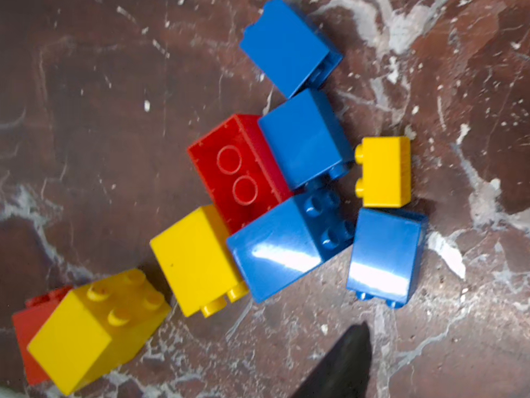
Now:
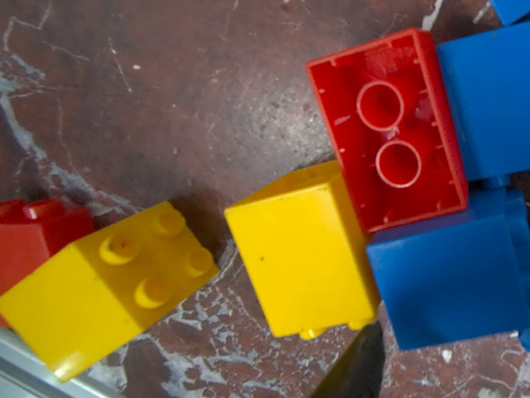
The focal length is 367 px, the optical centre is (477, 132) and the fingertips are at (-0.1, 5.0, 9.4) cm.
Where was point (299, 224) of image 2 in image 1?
[189, 236]
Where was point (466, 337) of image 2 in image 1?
[293, 279]
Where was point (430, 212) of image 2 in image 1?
[264, 213]
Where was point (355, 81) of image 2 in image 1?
[214, 150]
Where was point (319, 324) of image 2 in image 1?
[210, 298]
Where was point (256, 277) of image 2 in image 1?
[170, 278]
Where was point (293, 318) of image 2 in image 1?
[194, 298]
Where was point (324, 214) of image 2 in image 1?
[201, 225]
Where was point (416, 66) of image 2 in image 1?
[241, 133]
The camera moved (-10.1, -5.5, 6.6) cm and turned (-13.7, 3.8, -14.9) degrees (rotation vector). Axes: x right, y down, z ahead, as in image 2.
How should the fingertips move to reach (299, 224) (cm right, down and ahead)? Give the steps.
Match in image 1: (189, 236)
Lens distortion: small
Corrected for the turn = (189, 236) rotated by (13.7, -3.8, 14.9) degrees = (146, 67)
Disparity in y = 67 - 224 = -157 px
Pixels from centre = 67 - 132 = -65 px
Depth = (focal length * move down - pixels from centre * move ahead) / disparity = (367 * (-5.5) - (-65) * 6.6) / (-157) = (-2018.5 - (-429)) / (-157) = -1589.5 / (-157) = 10.1 cm
Right of the camera = (x - centre x) * depth / focal length = (299 - 477) * 10.1 / 367 = -4.9 cm
Down from the camera = (y - centre y) * depth / focal length = (224 - 132) * 10.1 / 367 = 2.5 cm
Offset = (right, down, depth) - fingertips = (-4.9, 2.5, 10.1) - (-0.1, 5.0, 9.4) = (-4.8, -2.5, 0.7) cm
Would closing now pinch that exact spot? no
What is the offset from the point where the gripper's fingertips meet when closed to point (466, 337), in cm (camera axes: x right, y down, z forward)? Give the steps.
Match in image 1: (293, 279)
Lens distortion: small
Corrected for the turn = (293, 279) rotated by (13.7, -3.8, 14.9) degrees = (251, 135)
Disparity in x = 251 - 466 = -215 px
Pixels from centre = 251 - 477 = -226 px
Depth = (focal length * move right - pixels from centre * move ahead) / disparity = (367 * (-10.1) - (-226) * 6.6) / (-215) = (-3706.7 - (-1491.6)) / (-215) = -2215.1 / (-215) = 10.3 cm
Right of the camera ~ -0.3 cm
Down from the camera ~ 5.4 cm
Offset = (right, down, depth) - fingertips = (-0.3, 5.4, 10.3) - (-0.1, 5.0, 9.4) = (-0.2, 0.4, 0.9) cm
Would closing now pinch that exact spot? maybe
